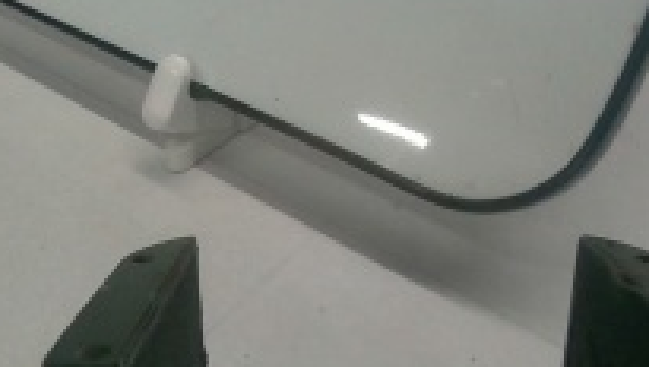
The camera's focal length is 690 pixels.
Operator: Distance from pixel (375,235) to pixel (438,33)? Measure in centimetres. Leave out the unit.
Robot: 5.9
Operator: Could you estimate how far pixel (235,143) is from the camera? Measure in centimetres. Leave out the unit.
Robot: 22.9
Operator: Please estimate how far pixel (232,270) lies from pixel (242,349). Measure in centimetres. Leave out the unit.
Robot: 2.7
